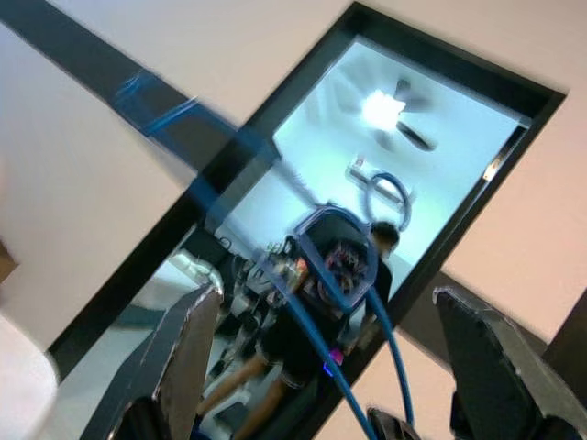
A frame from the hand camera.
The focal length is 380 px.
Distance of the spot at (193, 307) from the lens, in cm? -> 9 cm.
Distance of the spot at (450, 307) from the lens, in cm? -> 11 cm.
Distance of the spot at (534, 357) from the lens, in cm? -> 8 cm.
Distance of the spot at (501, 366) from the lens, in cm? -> 8 cm.
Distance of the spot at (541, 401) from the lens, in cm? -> 7 cm.
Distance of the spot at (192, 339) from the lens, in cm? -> 9 cm.
